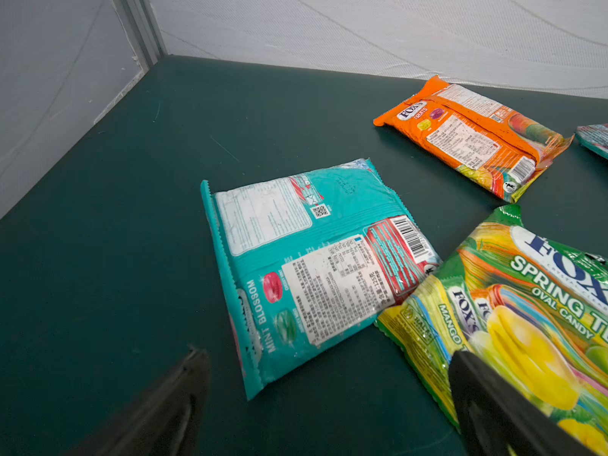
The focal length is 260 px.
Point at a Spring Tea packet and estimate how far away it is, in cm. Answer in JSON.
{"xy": [567, 319], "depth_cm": 15.1}
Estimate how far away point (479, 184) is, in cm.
23.7
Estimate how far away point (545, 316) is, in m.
0.151
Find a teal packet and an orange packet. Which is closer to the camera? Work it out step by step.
Teal packet: at (324, 252), depth ≈ 16.6 cm
Orange packet: at (484, 138), depth ≈ 26.1 cm
Depths: 16.6 < 26.1
Answer: teal packet
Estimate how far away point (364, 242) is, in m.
0.174
